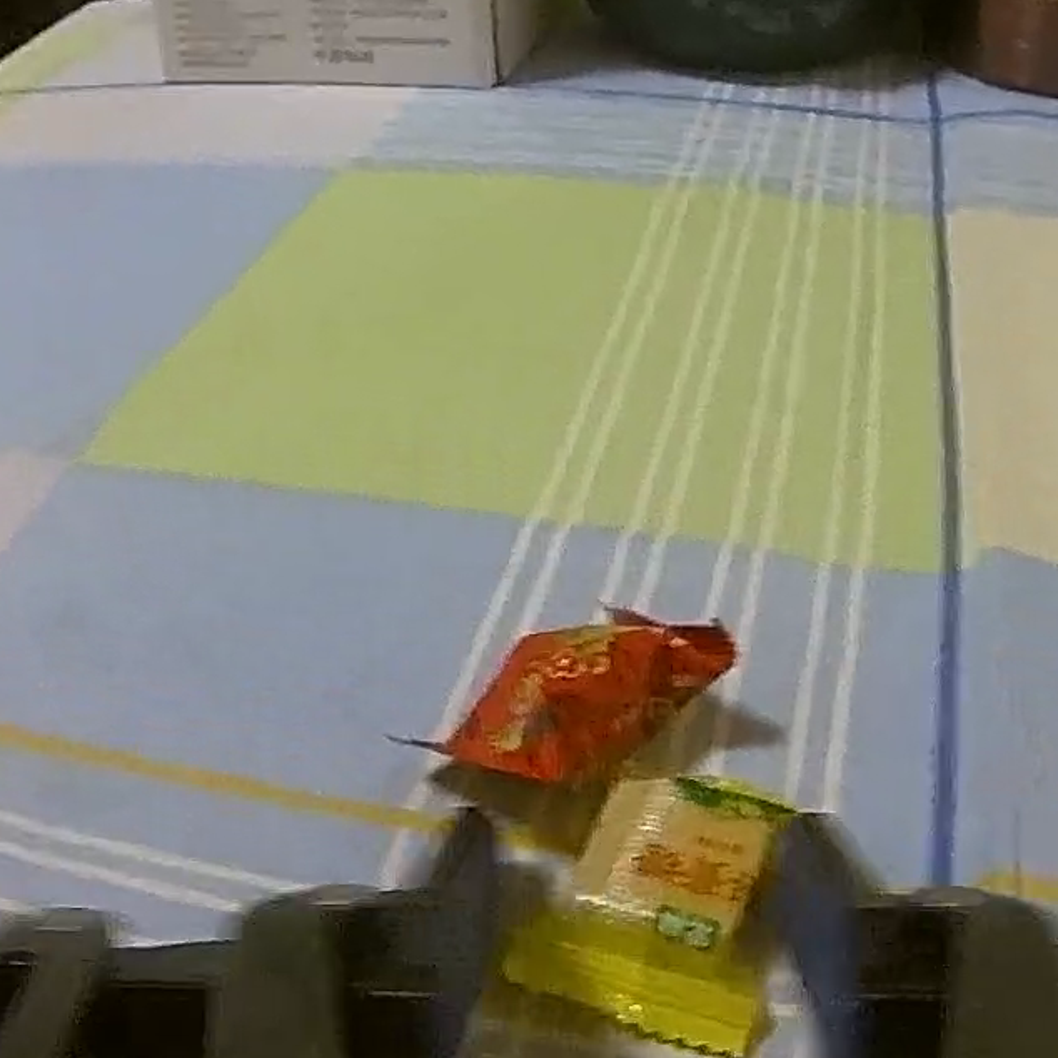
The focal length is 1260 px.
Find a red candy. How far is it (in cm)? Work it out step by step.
Position in the image: (573, 696)
Endpoints: (532, 633), (631, 750)
Size in pixels = √((631 − 532)² + (750 − 633)²) = 153 px
Actual size ≈ 2.2 cm
Depth = focal length × actual size / size in pixels = 1260 × 2.2 / 153 = 18.1 cm
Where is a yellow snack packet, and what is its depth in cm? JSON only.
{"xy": [646, 945], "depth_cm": 14.5}
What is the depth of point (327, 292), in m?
0.294
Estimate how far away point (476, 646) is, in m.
0.203
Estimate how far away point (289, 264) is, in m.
0.306
